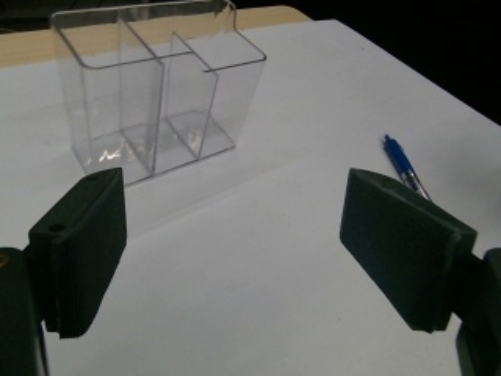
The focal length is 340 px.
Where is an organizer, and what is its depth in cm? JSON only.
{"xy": [160, 66], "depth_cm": 18.8}
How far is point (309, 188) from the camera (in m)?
0.286
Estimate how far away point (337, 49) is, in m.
0.469
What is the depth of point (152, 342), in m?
0.188
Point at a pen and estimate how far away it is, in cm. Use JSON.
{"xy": [403, 166], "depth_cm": 31.6}
